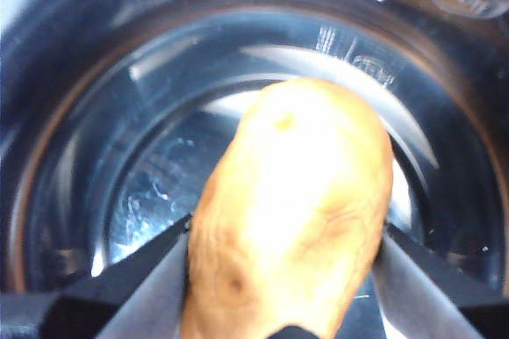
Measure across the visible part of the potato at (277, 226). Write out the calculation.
True size: about 4.9 cm
Edge pixels: (203, 194), (370, 266)
Size in pixels = sqrt((370 - 203)^2 + (266 - 194)^2) = 182 px
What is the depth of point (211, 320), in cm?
9.9
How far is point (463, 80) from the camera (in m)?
0.127
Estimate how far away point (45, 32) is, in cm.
11.0
